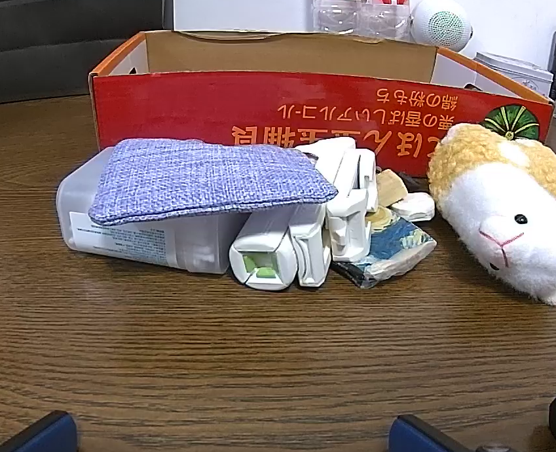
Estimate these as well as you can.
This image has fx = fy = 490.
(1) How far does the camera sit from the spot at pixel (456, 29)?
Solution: 56.5 cm
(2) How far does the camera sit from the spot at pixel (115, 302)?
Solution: 20.4 cm
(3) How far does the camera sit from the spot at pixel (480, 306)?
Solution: 21.8 cm
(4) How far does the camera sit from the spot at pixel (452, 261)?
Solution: 25.2 cm
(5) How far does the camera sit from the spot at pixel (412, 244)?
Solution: 23.2 cm
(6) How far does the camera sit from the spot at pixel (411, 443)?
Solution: 11.9 cm
